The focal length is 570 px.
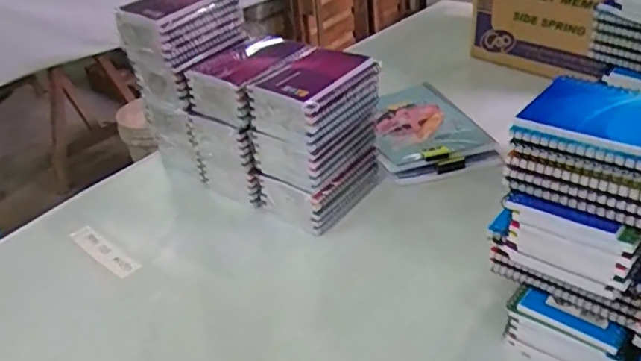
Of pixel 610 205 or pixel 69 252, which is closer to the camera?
pixel 610 205

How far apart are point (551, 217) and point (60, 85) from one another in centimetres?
269.8

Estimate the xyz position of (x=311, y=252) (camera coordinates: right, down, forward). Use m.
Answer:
(-0.010, 0.082, 0.644)

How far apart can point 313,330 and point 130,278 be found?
0.238 m

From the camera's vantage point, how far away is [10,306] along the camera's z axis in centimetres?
66.1

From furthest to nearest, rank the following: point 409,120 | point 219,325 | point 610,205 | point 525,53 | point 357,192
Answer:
point 525,53, point 409,120, point 357,192, point 219,325, point 610,205

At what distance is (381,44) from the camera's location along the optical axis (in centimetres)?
121.8

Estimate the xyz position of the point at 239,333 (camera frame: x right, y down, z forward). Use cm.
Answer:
(-8.0, 15.1, 56.0)

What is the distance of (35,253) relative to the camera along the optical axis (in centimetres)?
69.6

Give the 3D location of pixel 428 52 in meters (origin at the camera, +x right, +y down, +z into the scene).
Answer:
(0.233, -0.277, 1.223)

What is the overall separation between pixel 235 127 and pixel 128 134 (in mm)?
1786

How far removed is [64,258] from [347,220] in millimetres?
350

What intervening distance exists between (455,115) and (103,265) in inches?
21.23

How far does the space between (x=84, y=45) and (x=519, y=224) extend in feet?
6.866

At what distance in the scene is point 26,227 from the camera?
2.439 ft

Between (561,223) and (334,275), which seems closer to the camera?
(561,223)

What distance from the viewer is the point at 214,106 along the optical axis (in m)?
0.679

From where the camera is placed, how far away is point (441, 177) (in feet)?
2.439

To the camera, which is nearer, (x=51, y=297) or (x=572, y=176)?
(x=572, y=176)

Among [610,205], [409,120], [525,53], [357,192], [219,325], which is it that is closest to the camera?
[610,205]

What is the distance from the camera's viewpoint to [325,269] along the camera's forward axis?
0.607 meters

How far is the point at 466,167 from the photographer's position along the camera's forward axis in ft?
2.458

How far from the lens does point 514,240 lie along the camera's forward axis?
0.450m
